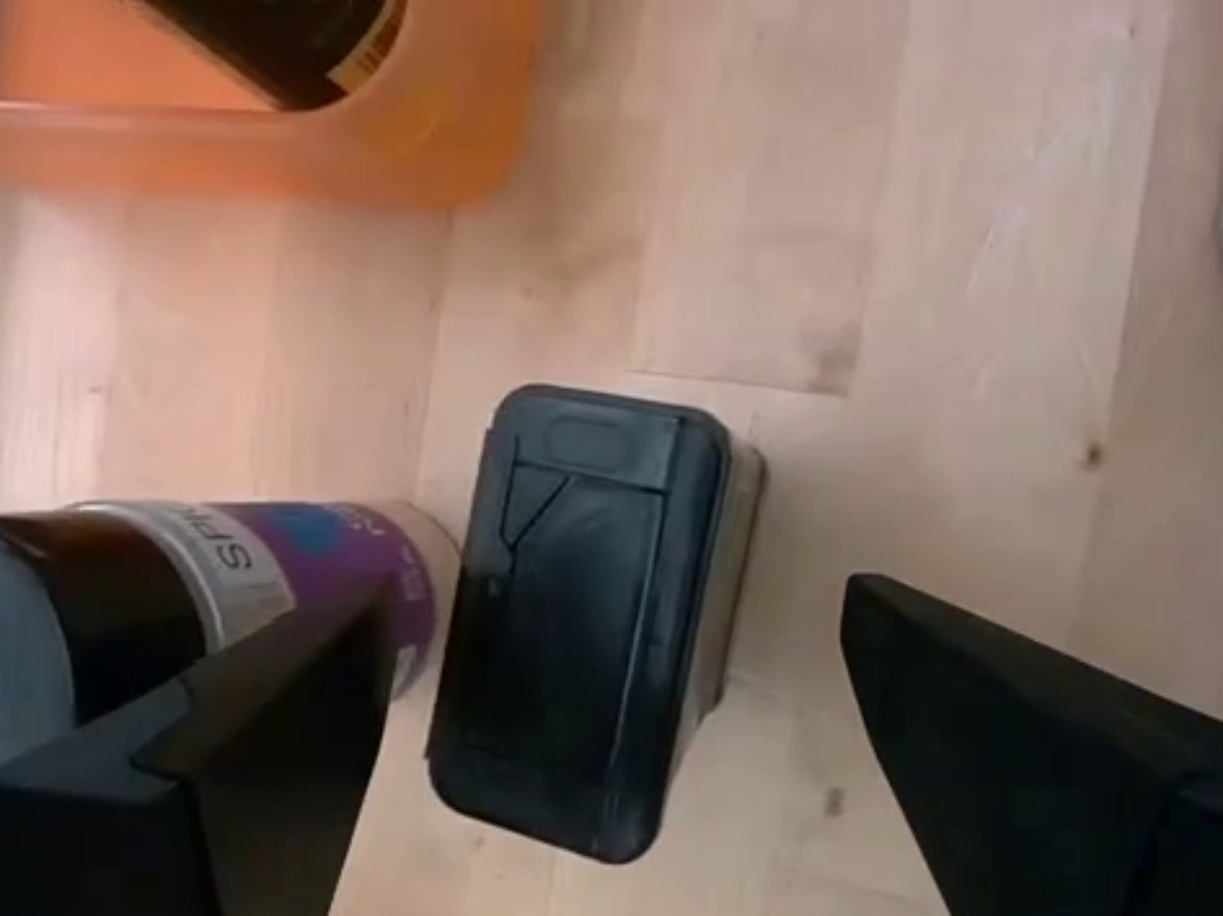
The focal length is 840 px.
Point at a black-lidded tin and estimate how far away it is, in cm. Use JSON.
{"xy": [590, 617], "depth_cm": 10.0}
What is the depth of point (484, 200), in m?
0.195
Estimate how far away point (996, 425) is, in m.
0.162
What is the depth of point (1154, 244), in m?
0.155
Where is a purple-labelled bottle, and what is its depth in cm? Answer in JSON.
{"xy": [102, 601], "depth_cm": 10.0}
